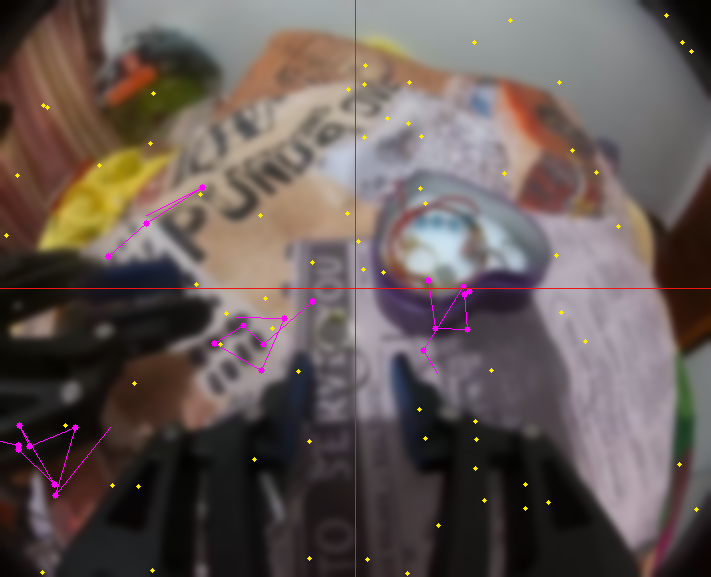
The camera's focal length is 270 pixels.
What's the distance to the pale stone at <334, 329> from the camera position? approximately 139 millimetres
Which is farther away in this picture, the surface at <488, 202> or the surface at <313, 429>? the surface at <488, 202>
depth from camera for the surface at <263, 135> approximately 234 millimetres
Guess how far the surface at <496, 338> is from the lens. approximately 126 millimetres
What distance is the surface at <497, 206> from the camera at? approximately 145 millimetres
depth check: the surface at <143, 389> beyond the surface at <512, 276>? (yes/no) no
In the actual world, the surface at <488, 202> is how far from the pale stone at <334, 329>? approximately 120 millimetres
